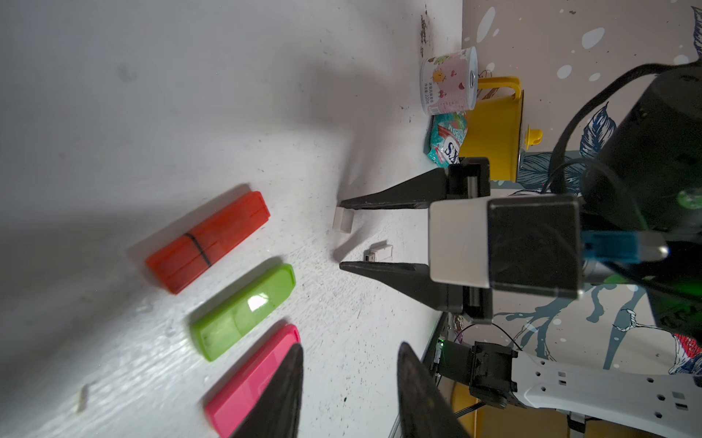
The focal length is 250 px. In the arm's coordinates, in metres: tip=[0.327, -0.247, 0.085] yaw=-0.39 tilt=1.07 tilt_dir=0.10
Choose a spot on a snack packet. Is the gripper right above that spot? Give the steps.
Snack packet: at (446, 142)
Spot straight below the gripper: (251, 316)
Error right in the picture ≈ 0.330 m
Error up in the picture ≈ 0.142 m
Picture right, in the arm's axes = (cos(yaw), sin(yaw)) = (cos(-0.39), sin(-0.39)) = (0.925, -0.380)
Picture up, in the arm's axes = (-sin(yaw), cos(yaw)) = (0.380, 0.925)
Move = error right * picture right + error up * picture up = 0.330 * (0.925, -0.380) + 0.142 * (0.380, 0.925) = (0.359, 0.006) m
Target = tip + move = (0.327, -0.247) + (0.359, 0.006) = (0.686, -0.241) m
Length of the move = sqrt(0.359^2 + 0.006^2) = 0.359 m
Lined up (within 0.02 m)? 0.359 >= 0.02, so no
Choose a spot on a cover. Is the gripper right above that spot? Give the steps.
Cover: at (344, 221)
Spot straight below the gripper: (251, 316)
Error right in the picture ≈ 0.085 m
Error up in the picture ≈ 0.041 m
Picture right, in the arm's axes = (cos(yaw), sin(yaw)) = (cos(-0.39), sin(-0.39)) = (0.925, -0.380)
Picture up, in the arm's axes = (-sin(yaw), cos(yaw)) = (0.380, 0.925)
Move = error right * picture right + error up * picture up = 0.085 * (0.925, -0.380) + 0.041 * (0.380, 0.925) = (0.094, 0.006) m
Target = tip + move = (0.327, -0.247) + (0.094, 0.006) = (0.421, -0.241) m
Length of the move = sqrt(0.094^2 + 0.006^2) = 0.094 m
Lined up (within 0.02 m)? 0.094 >= 0.02, so no
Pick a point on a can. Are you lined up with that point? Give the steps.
Can: at (450, 81)
Spot straight below the gripper: (251, 316)
Error right in the picture ≈ 0.273 m
Error up in the picture ≈ 0.204 m
Picture right, in the arm's axes = (cos(yaw), sin(yaw)) = (cos(-0.39), sin(-0.39)) = (0.925, -0.380)
Picture up, in the arm's axes = (-sin(yaw), cos(yaw)) = (0.380, 0.925)
Move = error right * picture right + error up * picture up = 0.273 * (0.925, -0.380) + 0.204 * (0.380, 0.925) = (0.330, 0.085) m
Target = tip + move = (0.327, -0.247) + (0.330, 0.085) = (0.657, -0.162) m
Length of the move = sqrt(0.330^2 + 0.085^2) = 0.341 m
Lined up (within 0.02 m)? 0.341 >= 0.02, so no
